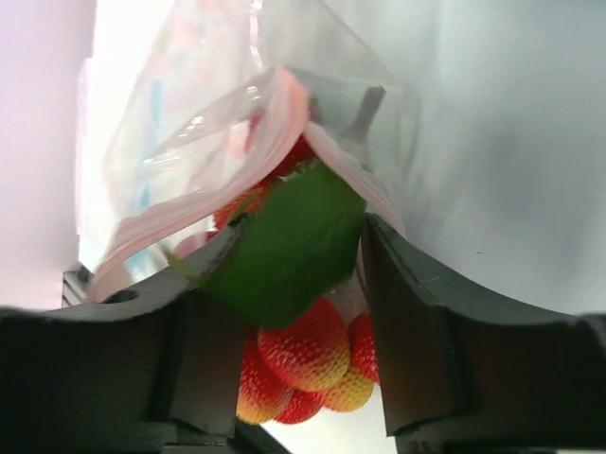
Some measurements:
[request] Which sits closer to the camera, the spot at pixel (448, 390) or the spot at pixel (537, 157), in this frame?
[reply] The spot at pixel (448, 390)
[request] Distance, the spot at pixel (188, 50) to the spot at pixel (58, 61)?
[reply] Around 37.8 centimeters
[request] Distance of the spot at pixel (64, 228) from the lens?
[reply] Around 60.9 centimeters
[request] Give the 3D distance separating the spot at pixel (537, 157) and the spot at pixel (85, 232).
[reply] Around 64.1 centimeters
